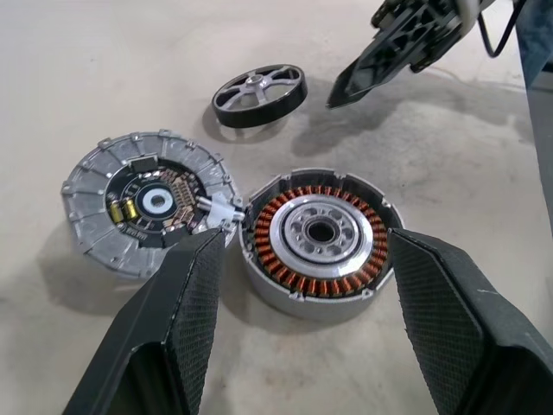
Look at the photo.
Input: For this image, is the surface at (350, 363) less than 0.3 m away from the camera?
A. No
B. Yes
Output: B.
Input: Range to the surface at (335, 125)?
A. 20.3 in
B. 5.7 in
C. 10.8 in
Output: C.
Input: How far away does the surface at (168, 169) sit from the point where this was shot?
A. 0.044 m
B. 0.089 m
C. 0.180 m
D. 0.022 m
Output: C.
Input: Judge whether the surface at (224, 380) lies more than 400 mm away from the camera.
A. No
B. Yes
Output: A.
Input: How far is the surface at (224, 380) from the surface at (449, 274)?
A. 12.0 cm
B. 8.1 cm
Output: A.
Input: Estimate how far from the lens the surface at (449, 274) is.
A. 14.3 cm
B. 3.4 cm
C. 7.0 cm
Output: C.
